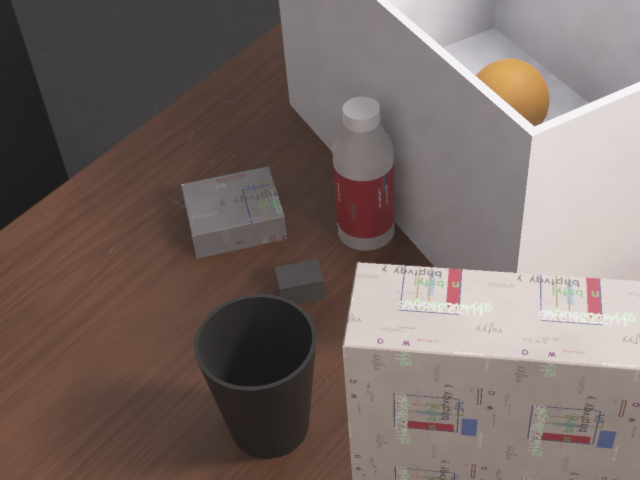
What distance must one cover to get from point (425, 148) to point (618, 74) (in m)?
0.267

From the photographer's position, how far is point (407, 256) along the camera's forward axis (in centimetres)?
87.9

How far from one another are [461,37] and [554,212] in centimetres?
43.5

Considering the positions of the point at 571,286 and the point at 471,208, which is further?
the point at 471,208

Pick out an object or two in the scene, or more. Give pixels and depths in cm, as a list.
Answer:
- bottle (364, 177): 82.5 cm
- cup (260, 357): 75.5 cm

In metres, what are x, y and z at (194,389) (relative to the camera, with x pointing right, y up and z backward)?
(-0.099, -0.118, -0.792)

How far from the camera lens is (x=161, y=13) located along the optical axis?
2875 mm

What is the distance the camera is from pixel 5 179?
2.064m

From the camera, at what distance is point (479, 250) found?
0.777 meters

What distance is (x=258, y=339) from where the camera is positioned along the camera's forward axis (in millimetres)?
743

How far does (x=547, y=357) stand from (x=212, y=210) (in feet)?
1.531

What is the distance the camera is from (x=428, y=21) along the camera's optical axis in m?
1.057

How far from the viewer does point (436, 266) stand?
2.835ft

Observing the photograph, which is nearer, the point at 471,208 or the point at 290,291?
the point at 471,208

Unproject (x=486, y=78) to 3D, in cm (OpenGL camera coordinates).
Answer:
(15.5, 15.0, -93.2)

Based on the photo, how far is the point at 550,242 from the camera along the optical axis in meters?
0.733

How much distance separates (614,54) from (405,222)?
0.862ft

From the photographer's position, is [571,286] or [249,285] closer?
[571,286]
